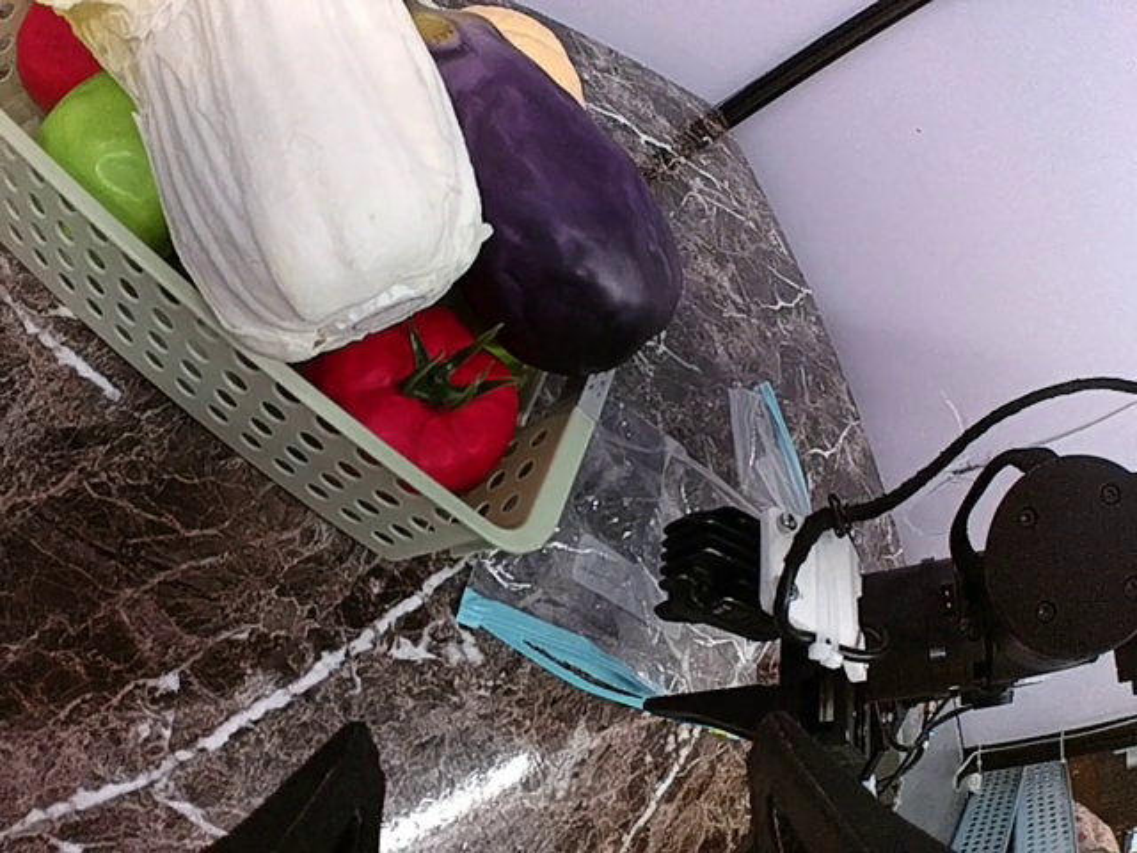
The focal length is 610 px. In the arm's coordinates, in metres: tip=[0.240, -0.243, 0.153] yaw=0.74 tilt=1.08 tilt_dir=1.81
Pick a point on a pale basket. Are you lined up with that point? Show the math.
Pale basket: at (119, 288)
Going straight down, the gripper lands at: (297, 718)
Gap right in the picture ≈ -0.096 m
Gap up in the picture ≈ 0.112 m
Picture right, in the arm's axes = (cos(yaw), sin(yaw)) = (cos(0.74), sin(0.74)) = (0.738, 0.674)
Picture up, in the arm's axes = (-sin(yaw), cos(yaw)) = (-0.674, 0.738)
Move = gap right × picture right + gap up × picture up = -0.096 × (0.738, 0.674) + 0.112 × (-0.674, 0.738) = (-0.146, 0.018) m
Target = tip + move = (0.240, -0.243) + (-0.146, 0.018) = (0.094, -0.225) m
Distance to move = √((-0.146)² + 0.018²) = 0.147 m
Lined up (within 0.02 m)? 0.147 ≥ 0.02, so no
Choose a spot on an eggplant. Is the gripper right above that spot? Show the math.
Eggplant: at (578, 271)
Going straight down, the gripper lands at: (297, 718)
Gap right in the picture ≈ 0.021 m
Gap up in the picture ≈ 0.124 m
Picture right, in the arm's axes = (cos(yaw), sin(yaw)) = (cos(0.74), sin(0.74)) = (0.738, 0.674)
Picture up, in the arm's axes = (-sin(yaw), cos(yaw)) = (-0.674, 0.738)
Move = gap right × picture right + gap up × picture up = 0.021 × (0.738, 0.674) + 0.124 × (-0.674, 0.738) = (-0.068, 0.106) m
Target = tip + move = (0.240, -0.243) + (-0.068, 0.106) = (0.172, -0.137) m
Distance to move = √((-0.068)² + 0.106²) = 0.126 m
Lined up (within 0.02 m)? 0.126 ≥ 0.02, so no
